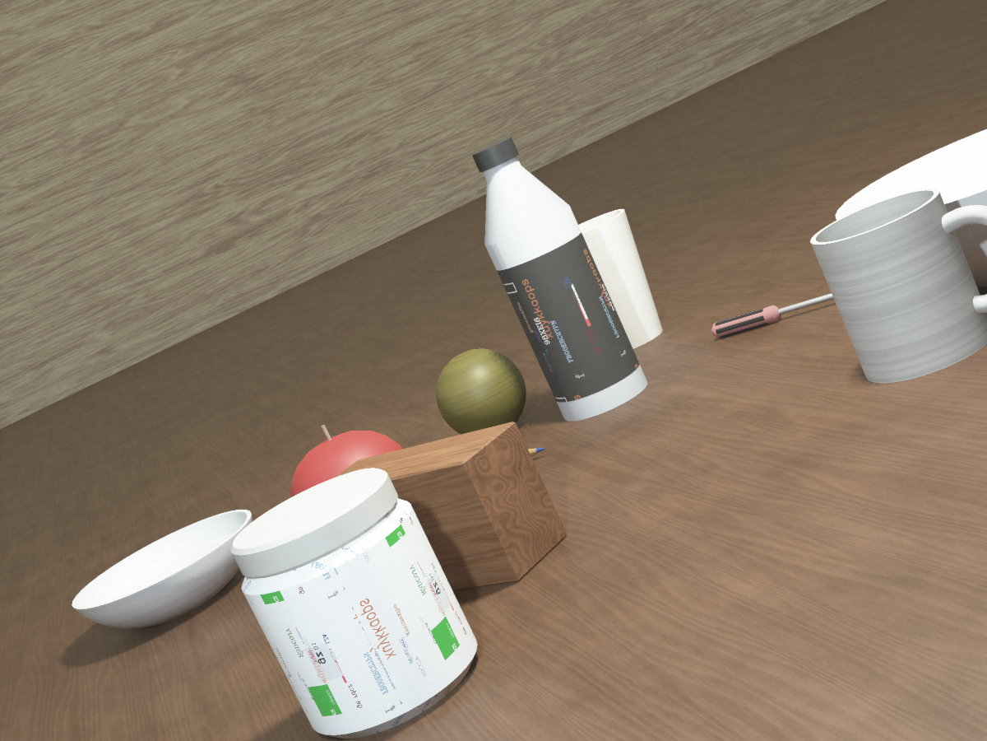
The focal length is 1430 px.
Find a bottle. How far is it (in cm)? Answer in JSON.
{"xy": [556, 289], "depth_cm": 97.1}
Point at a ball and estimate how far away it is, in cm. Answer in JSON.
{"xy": [480, 391], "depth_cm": 102.5}
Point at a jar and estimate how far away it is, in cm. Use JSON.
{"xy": [354, 604], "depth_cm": 61.2}
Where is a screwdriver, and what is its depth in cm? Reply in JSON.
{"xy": [759, 318], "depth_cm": 101.6}
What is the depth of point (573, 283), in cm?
97.3
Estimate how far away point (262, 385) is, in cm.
193.4
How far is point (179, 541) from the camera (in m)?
1.055
